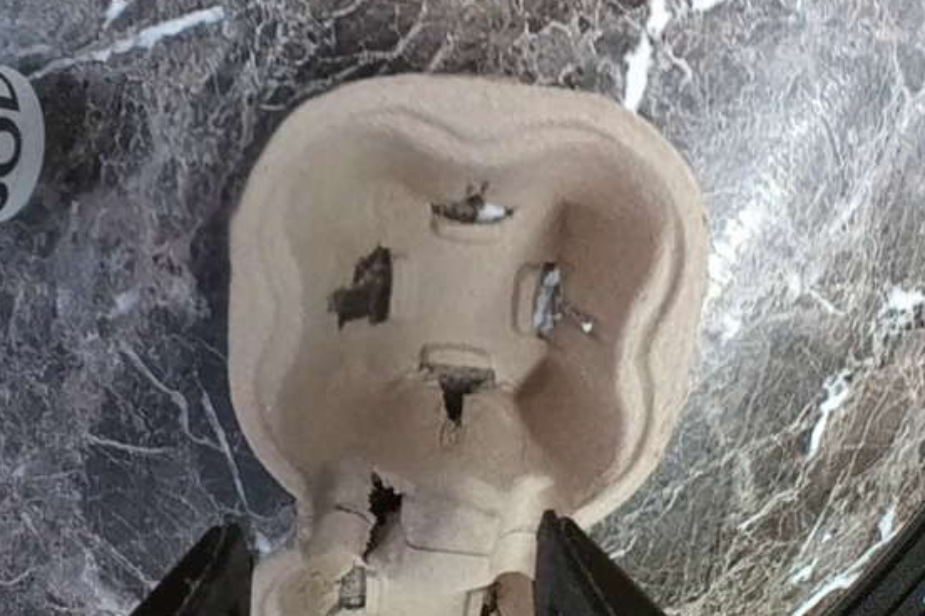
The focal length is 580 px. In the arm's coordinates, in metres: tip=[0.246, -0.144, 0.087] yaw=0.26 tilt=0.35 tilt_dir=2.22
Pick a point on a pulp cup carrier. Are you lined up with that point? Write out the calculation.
Pulp cup carrier: at (469, 280)
Going straight down, the gripper lands at: (414, 453)
Gap right in the image ~ 0.012 m
Gap up in the image ~ 0.038 m
Image right, in the arm's axes = (cos(yaw), sin(yaw)) = (cos(0.26), sin(0.26)) = (0.966, 0.257)
Image up, in the arm's axes = (-sin(yaw), cos(yaw)) = (-0.257, 0.966)
Move = gap right * image right + gap up * image up = 0.012 * (0.966, 0.257) + 0.038 * (-0.257, 0.966) = (0.002, 0.040) m
Target = tip + move = (0.246, -0.144) + (0.002, 0.040) = (0.248, -0.104) m
Distance to move = sqrt(0.002**2 + 0.040**2) = 0.040 m
Lined up (within 0.02 m)? 0.040 >= 0.02, so no
